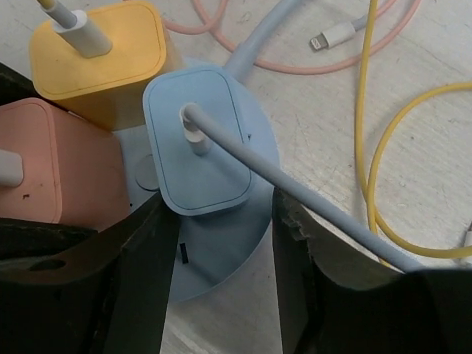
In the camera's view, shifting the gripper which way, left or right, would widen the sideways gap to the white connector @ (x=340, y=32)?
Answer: left
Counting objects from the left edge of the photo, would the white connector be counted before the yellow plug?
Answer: no
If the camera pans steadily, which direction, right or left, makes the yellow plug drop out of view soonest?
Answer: right
